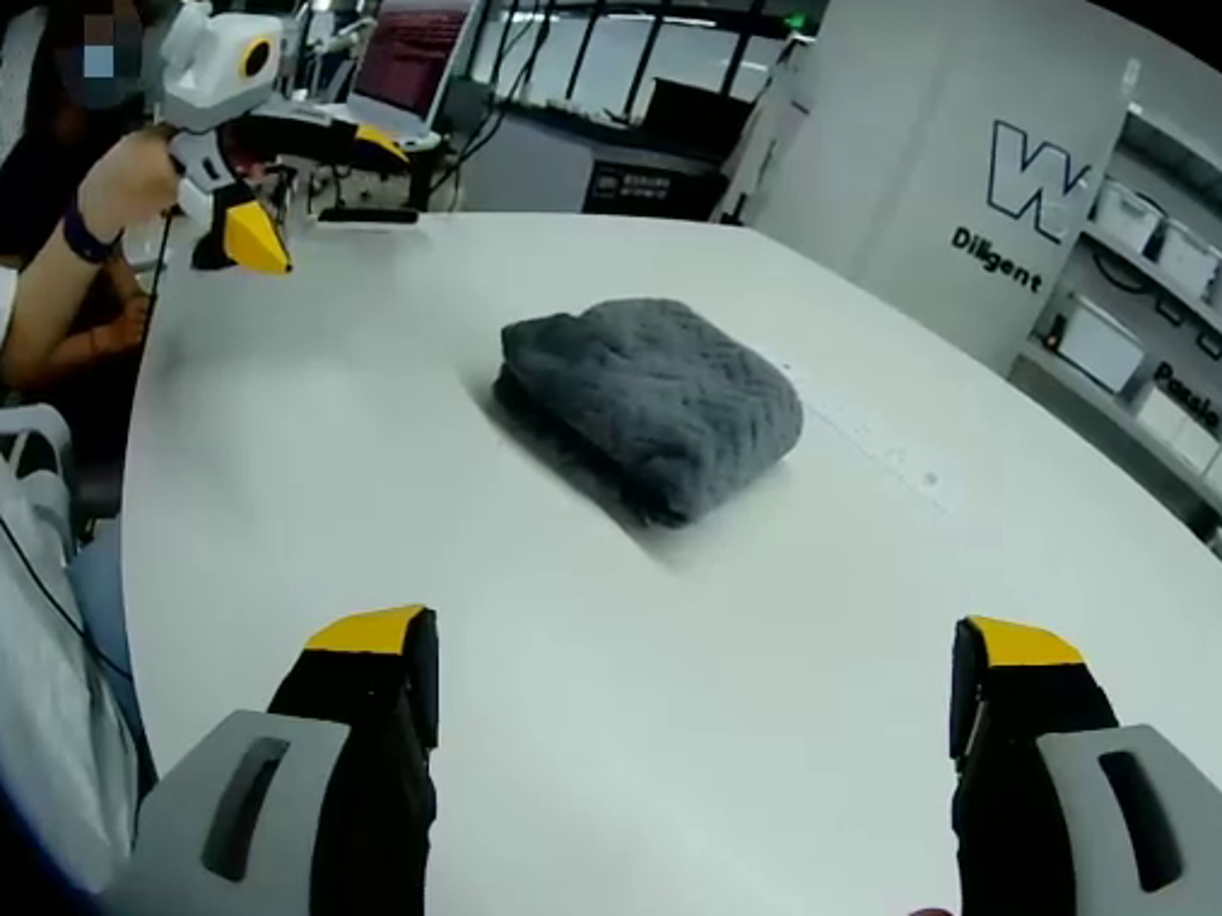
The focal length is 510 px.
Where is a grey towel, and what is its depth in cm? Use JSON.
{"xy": [664, 401], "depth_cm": 31.5}
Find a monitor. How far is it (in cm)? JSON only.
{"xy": [427, 10], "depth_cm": 45.8}
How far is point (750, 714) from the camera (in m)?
0.213
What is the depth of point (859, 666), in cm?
25.3
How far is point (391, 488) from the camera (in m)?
0.257
